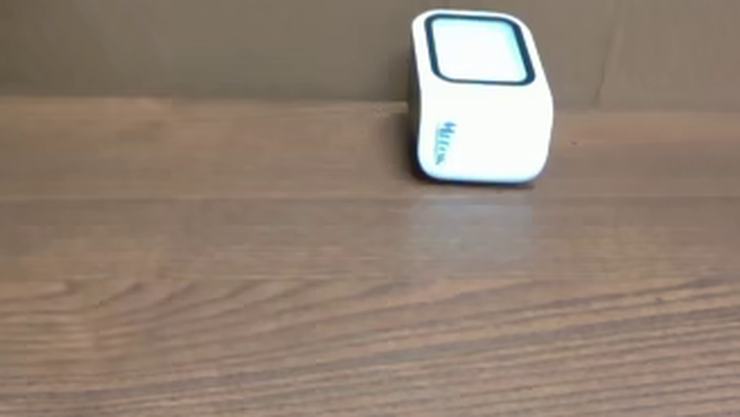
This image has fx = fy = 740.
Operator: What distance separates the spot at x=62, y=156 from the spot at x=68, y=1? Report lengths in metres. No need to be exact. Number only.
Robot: 0.14
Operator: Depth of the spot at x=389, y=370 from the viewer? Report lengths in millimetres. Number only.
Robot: 352
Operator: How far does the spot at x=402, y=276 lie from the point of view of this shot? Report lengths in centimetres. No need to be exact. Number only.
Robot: 42
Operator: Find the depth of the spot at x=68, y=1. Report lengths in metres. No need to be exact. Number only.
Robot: 0.57
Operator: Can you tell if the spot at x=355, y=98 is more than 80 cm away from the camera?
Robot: no
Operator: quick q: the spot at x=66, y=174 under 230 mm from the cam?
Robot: no
